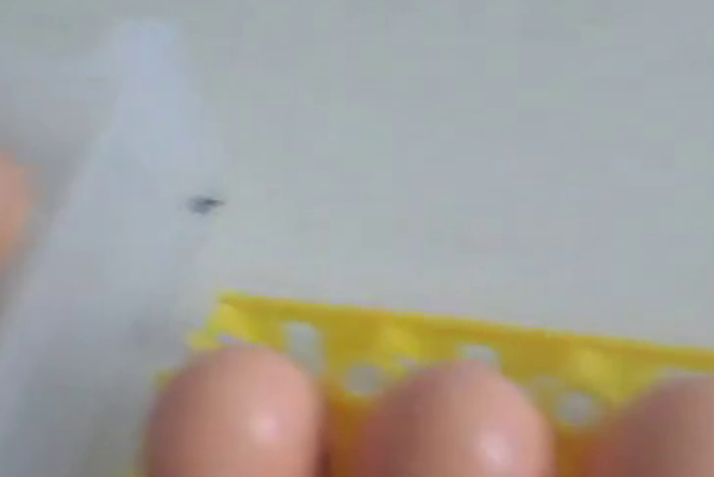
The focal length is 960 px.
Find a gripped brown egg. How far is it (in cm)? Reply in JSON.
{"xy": [234, 432], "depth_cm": 19.9}
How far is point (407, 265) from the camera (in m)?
0.297
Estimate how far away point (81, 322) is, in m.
0.259
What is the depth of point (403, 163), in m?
0.318
